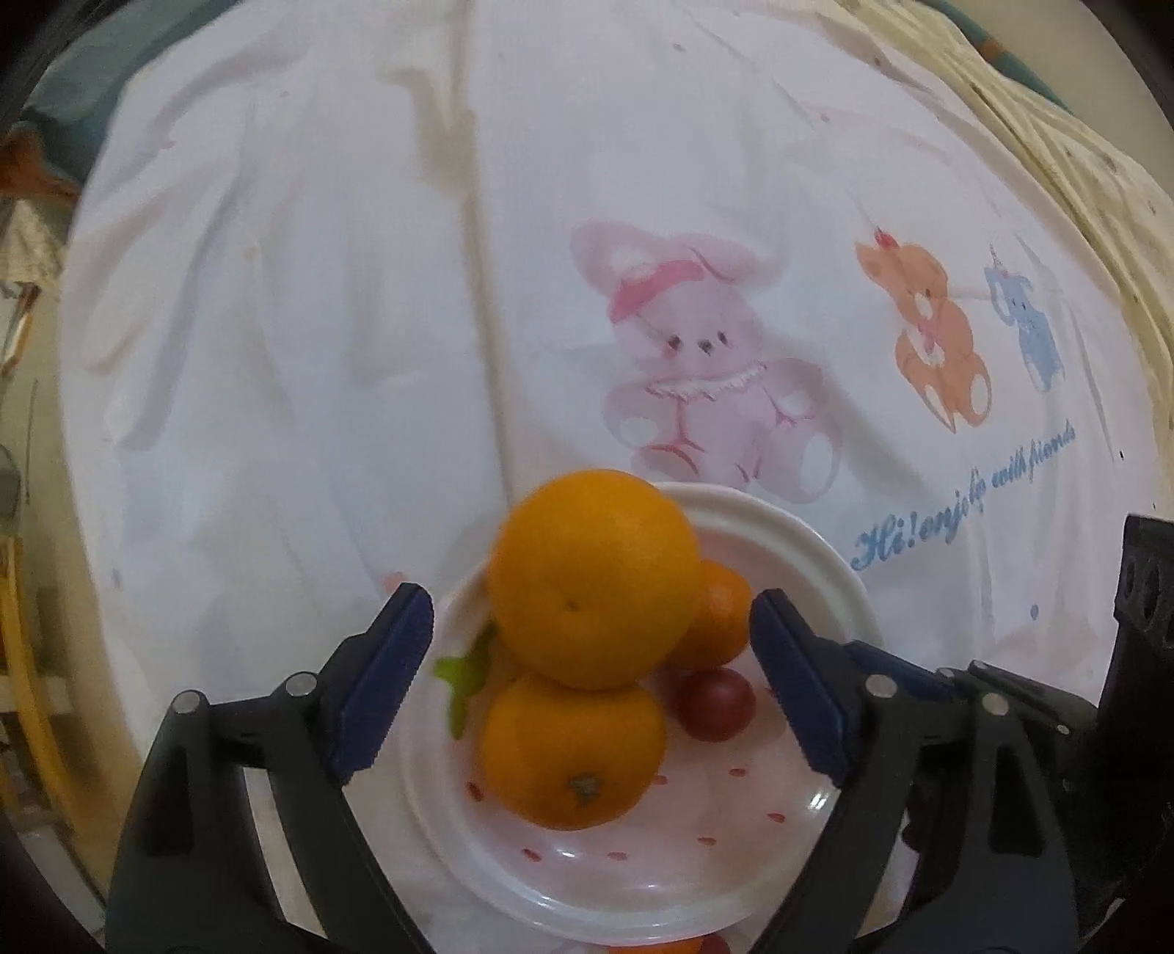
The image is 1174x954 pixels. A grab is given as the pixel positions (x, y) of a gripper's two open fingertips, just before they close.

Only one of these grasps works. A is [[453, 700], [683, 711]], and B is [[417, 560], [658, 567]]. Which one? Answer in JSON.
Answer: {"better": "A", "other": "finger_hits_object"}

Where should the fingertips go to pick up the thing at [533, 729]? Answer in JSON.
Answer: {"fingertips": [[464, 639], [699, 628]]}

